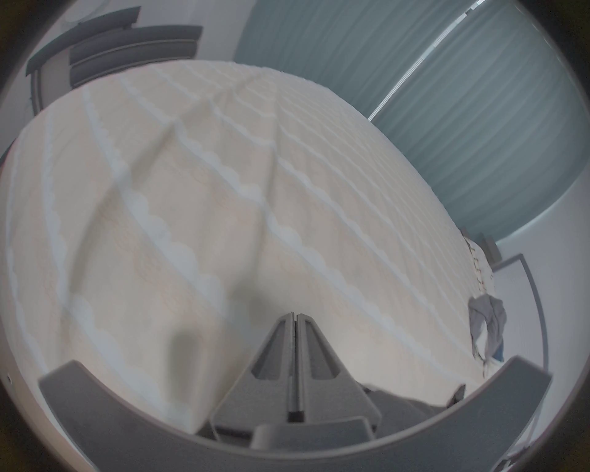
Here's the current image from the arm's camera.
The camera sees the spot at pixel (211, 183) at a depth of 12.1 cm.
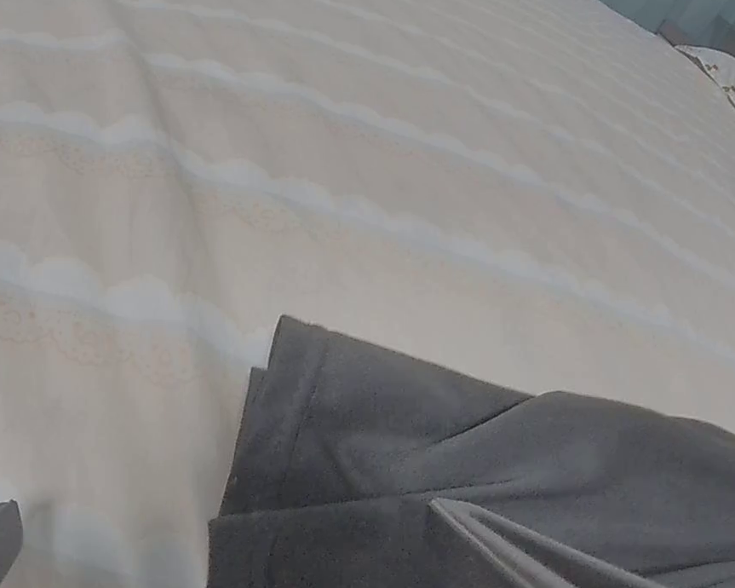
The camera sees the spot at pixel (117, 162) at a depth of 15.6 cm.
